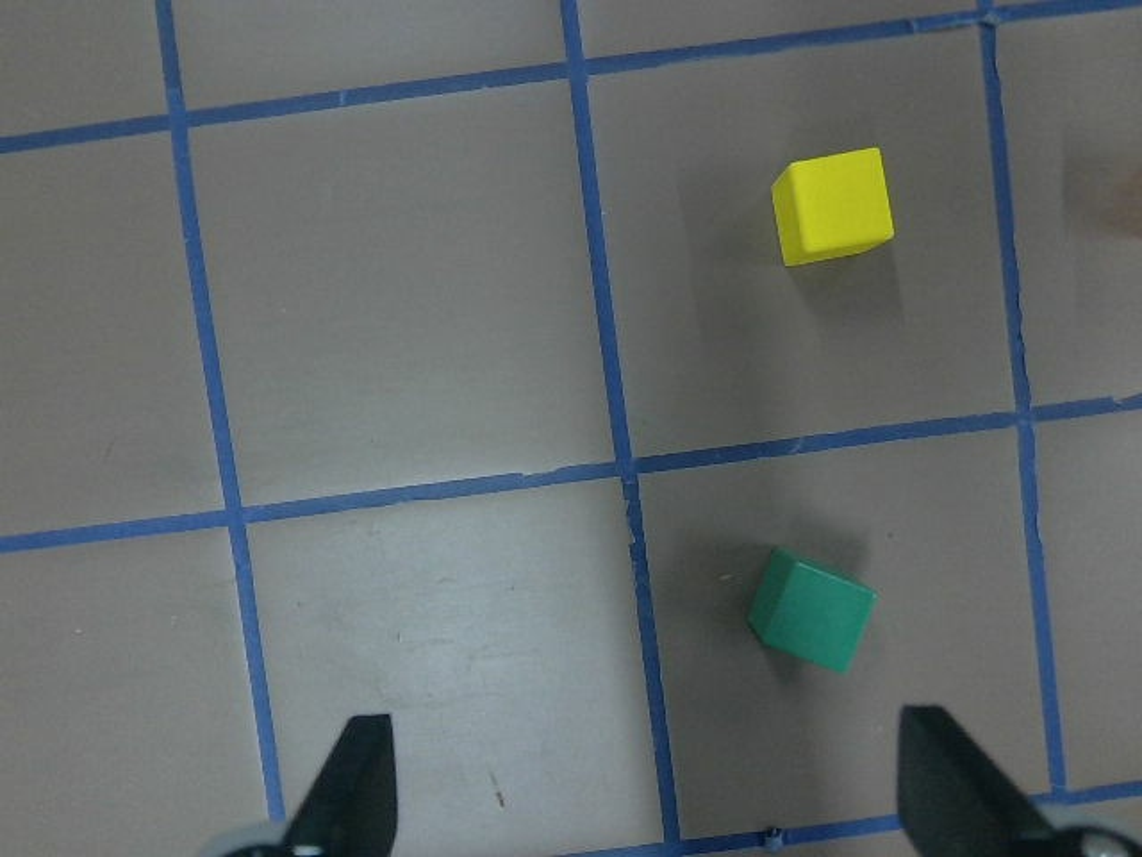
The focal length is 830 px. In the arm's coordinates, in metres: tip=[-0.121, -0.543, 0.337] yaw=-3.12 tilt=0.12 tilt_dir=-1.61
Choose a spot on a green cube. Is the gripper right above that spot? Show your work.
Green cube: pixel (810, 611)
Where the gripper would land: (598, 527)
Offset right in the picture ≈ 0.114 m
Offset up in the picture ≈ -0.043 m
Picture right, in the arm's axes = (cos(yaw), sin(yaw)) = (cos(-3.12), sin(-3.12)) = (-1.000, -0.022)
Picture up, in the arm's axes = (-sin(yaw), cos(yaw)) = (0.022, -1.000)
Move = offset right * picture right + offset up * picture up = 0.114 * (-1.000, -0.022) + (-0.043) * (0.022, -1.000) = (-0.115, 0.040) m
New position = tip + move = (-0.121, -0.543) + (-0.115, 0.040) = (-0.236, -0.503) m
Distance to move = sqrt((-0.115)^2 + 0.040^2) = 0.122 m
Lined up (within 0.02 m)? 0.122 >= 0.02, so no
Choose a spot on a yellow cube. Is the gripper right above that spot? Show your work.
Yellow cube: pixel (830, 200)
Where the gripper would land: (598, 527)
Offset right in the picture ≈ 0.128 m
Offset up in the picture ≈ 0.179 m
Picture right, in the arm's axes = (cos(yaw), sin(yaw)) = (cos(-3.12), sin(-3.12)) = (-1.000, -0.022)
Picture up, in the arm's axes = (-sin(yaw), cos(yaw)) = (0.022, -1.000)
Move = offset right * picture right + offset up * picture up = 0.128 * (-1.000, -0.022) + 0.179 * (0.022, -1.000) = (-0.124, -0.182) m
New position = tip + move = (-0.121, -0.543) + (-0.124, -0.182) = (-0.245, -0.725) m
Distance to move = sqrt((-0.124)^2 + (-0.182)^2) = 0.220 m
Lined up (within 0.02 m)? 0.220 >= 0.02, so no
